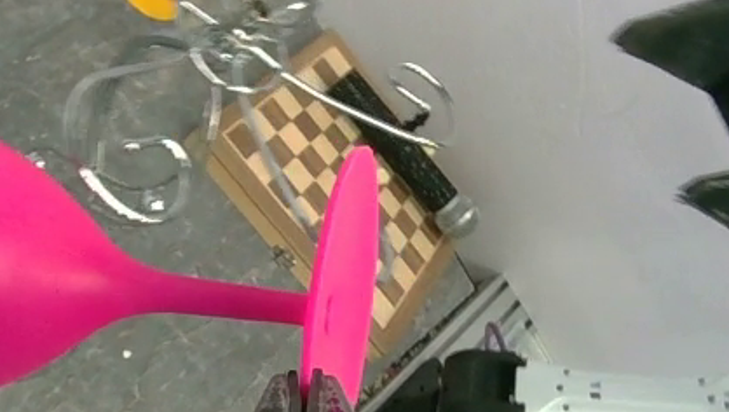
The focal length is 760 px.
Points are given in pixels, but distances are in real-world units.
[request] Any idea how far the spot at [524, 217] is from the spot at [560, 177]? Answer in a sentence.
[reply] The 3D distance between the spot at [524, 217] and the spot at [560, 177] comes to 72 millimetres.
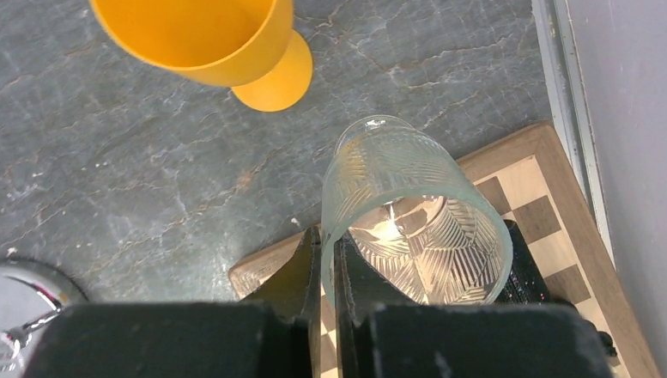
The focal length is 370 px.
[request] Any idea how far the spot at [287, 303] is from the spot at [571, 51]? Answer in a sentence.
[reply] The 3D distance between the spot at [287, 303] and the spot at [571, 51] comes to 390 millimetres.
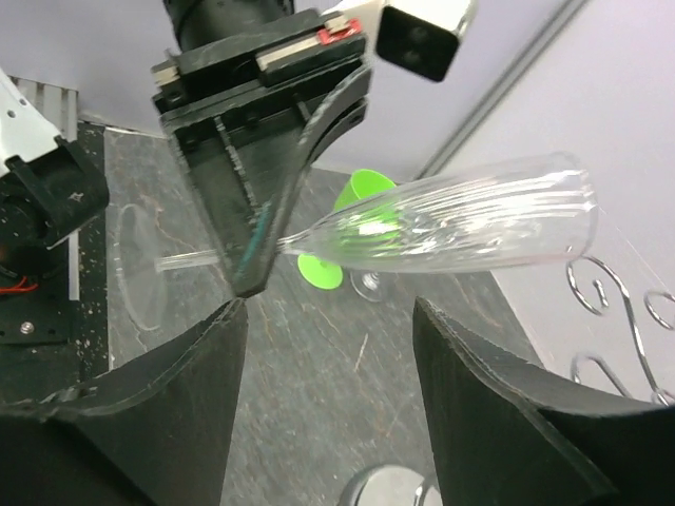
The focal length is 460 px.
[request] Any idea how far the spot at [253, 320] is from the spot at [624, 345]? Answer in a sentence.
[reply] The 3D distance between the spot at [253, 320] and the spot at [624, 345] comes to 584 millimetres.
